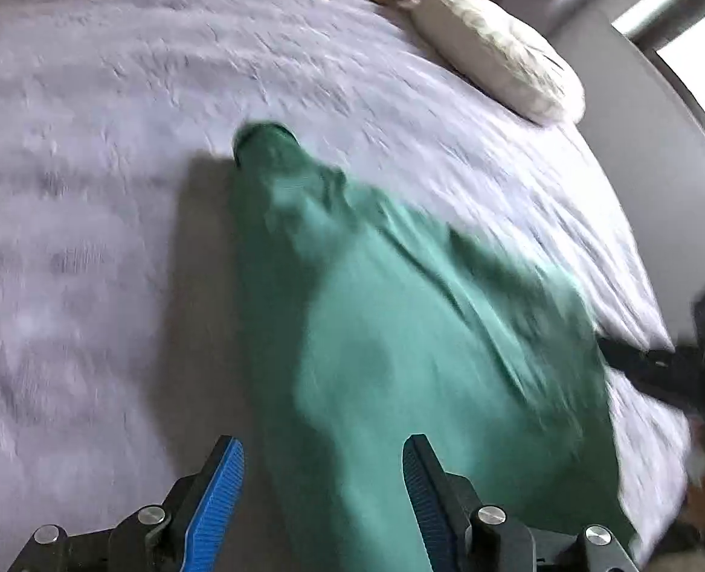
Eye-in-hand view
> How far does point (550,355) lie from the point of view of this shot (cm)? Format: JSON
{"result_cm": 26.2}
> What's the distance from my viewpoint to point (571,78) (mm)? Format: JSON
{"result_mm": 557}
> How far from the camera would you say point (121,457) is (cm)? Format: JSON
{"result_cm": 15.2}
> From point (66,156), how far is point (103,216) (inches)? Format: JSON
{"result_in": 2.7}
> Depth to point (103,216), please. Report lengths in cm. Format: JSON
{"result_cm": 20.2}
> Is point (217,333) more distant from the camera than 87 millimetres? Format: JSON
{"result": true}
